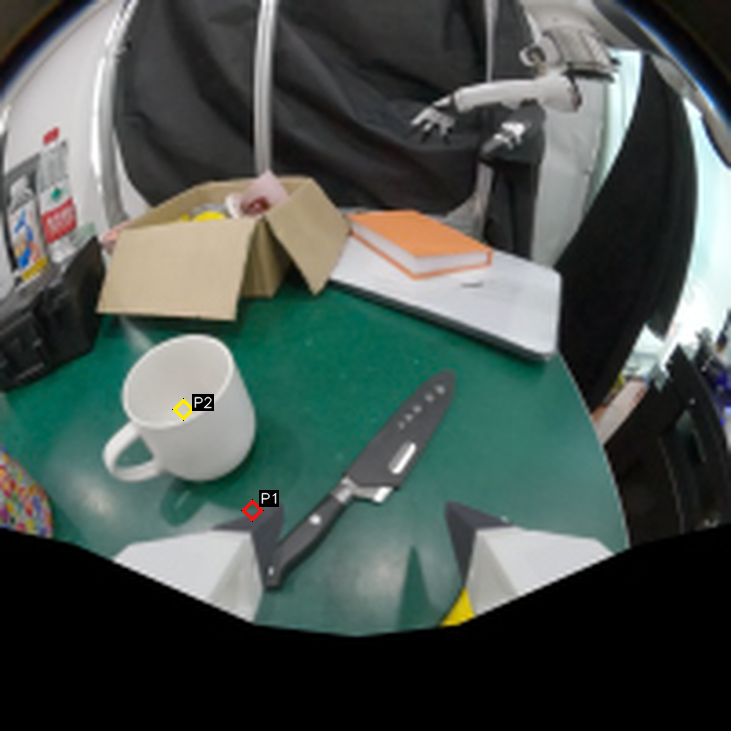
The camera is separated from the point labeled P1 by twenty-one centimetres.
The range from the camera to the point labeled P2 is twenty-five centimetres.
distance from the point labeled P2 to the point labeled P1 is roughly eleven centimetres
